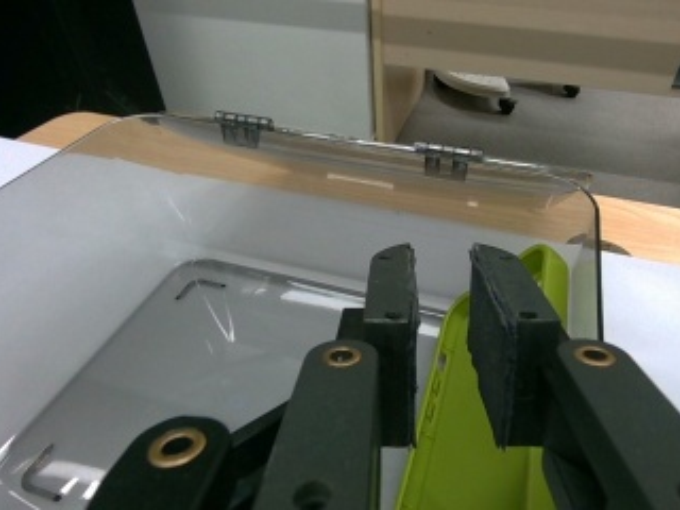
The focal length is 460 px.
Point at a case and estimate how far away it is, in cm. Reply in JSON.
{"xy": [160, 262], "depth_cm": 27.6}
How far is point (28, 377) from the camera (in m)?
0.207
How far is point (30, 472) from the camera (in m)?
0.196
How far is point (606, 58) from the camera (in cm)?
117.4
